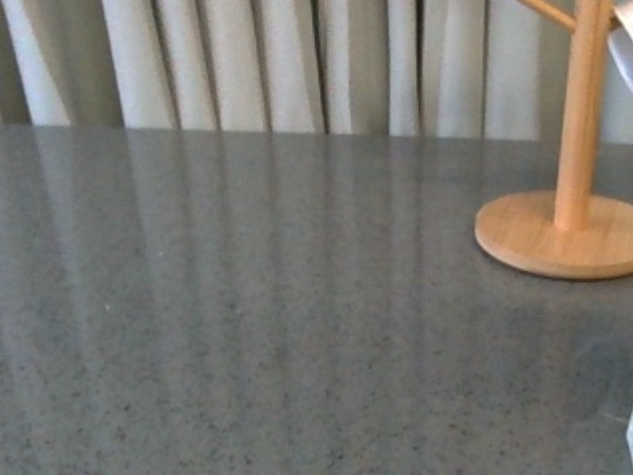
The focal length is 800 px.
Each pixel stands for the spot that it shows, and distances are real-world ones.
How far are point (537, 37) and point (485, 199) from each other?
0.591 feet

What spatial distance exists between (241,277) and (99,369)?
116mm

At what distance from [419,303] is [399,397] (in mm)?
97

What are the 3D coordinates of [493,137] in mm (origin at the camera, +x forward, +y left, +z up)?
(752, -168, 94)

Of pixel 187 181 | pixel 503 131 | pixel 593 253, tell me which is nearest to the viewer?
pixel 593 253

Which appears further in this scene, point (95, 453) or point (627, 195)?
point (627, 195)

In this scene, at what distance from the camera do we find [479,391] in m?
0.37

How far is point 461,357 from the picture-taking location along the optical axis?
1.316 feet

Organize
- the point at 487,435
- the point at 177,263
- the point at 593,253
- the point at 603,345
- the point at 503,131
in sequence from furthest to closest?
1. the point at 503,131
2. the point at 177,263
3. the point at 593,253
4. the point at 603,345
5. the point at 487,435

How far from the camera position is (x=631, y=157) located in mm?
698

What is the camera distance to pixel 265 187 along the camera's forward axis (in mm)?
644

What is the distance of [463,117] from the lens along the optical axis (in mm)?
745

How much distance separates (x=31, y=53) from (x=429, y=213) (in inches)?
16.58

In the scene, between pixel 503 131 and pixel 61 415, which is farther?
pixel 503 131

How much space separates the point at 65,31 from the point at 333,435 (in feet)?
1.89

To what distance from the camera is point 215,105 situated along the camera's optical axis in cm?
78.4

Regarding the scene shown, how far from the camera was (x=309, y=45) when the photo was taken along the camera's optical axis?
741 mm

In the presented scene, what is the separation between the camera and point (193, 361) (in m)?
0.41

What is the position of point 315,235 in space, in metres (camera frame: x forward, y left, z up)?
(0.554, -0.001, 0.001)

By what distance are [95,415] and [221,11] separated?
17.92 inches

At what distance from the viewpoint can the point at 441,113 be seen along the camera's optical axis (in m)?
0.75

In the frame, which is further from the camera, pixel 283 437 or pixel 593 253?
pixel 593 253

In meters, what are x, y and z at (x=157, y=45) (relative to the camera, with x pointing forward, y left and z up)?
(0.771, 0.139, 0.171)
